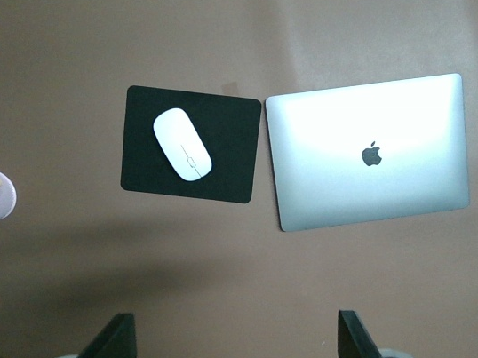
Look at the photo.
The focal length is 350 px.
**What advance is still needed to bring the fingertips level with the silver-grey laptop?**
~37.6 centimetres

**left or right for the silver-grey laptop**
right

